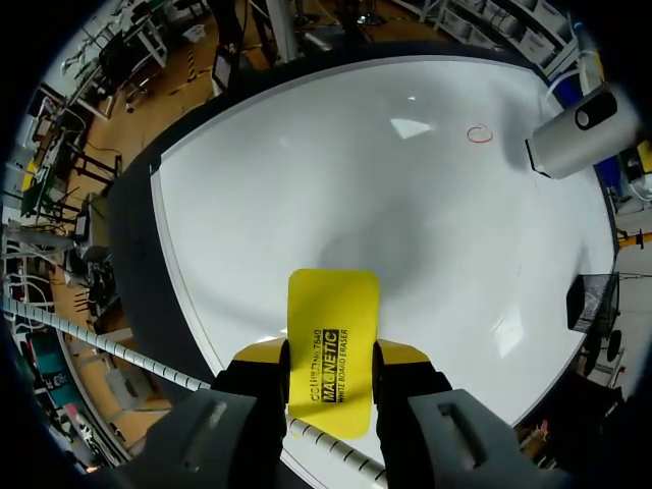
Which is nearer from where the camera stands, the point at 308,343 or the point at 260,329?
the point at 308,343

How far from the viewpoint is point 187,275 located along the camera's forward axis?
0.590ft

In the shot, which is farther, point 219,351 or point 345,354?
point 219,351

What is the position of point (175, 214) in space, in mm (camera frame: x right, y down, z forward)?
(-168, -38, 185)

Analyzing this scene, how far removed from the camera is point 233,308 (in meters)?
0.177

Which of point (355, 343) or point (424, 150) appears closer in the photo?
point (355, 343)

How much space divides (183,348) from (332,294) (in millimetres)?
195

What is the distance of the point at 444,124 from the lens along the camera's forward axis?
188 millimetres

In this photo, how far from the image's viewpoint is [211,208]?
184 millimetres

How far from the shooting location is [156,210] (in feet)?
0.612

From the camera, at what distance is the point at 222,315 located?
17.6 cm

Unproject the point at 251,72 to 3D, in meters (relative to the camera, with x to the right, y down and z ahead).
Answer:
(-0.110, -0.243, 0.205)

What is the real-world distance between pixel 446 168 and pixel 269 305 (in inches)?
8.41

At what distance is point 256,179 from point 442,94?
9.81 inches

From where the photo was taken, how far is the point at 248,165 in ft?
0.614

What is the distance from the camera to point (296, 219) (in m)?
0.182

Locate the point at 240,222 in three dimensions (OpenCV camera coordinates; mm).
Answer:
(-82, -24, 183)

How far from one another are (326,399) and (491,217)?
222 millimetres

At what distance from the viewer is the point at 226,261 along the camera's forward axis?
0.180 m

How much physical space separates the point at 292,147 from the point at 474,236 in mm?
197
